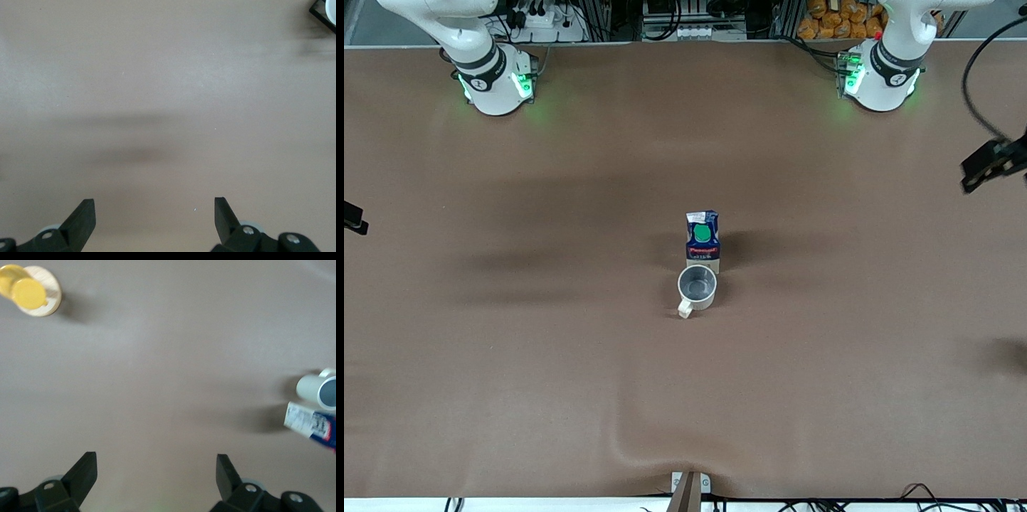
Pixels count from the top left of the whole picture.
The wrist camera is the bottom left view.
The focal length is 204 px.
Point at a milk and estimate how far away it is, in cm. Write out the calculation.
Pixel: (315, 425)
Edge pixels: (306, 438), (320, 411)
Apparent size = √((320 − 306)² + (438 − 411)²) = 30 px
Actual size ≈ 7.7 cm
Distance = focal length × actual size / apparent size = 204 × 7.7 / 30 = 52.4 cm
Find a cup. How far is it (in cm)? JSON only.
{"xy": [320, 391], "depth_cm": 53.3}
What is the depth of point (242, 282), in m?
0.562
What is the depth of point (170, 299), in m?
0.570
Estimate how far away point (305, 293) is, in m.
0.566
